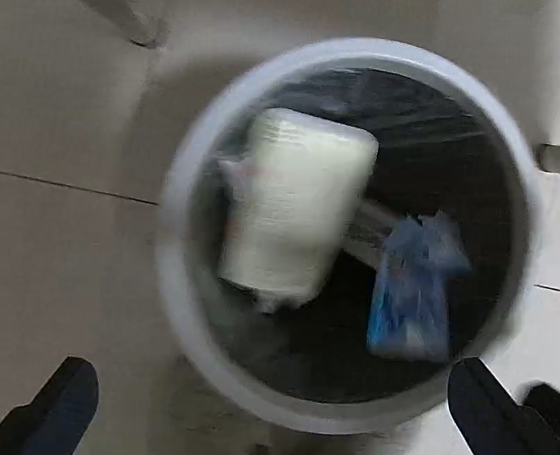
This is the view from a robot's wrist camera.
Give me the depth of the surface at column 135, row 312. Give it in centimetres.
31.9 centimetres.

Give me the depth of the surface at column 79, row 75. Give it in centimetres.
28.2 centimetres.

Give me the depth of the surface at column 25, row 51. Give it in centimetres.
27.1 centimetres.

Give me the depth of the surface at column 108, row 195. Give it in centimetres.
30.2 centimetres.

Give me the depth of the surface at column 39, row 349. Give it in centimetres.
31.2 centimetres.

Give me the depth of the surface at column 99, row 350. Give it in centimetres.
32.0 centimetres.

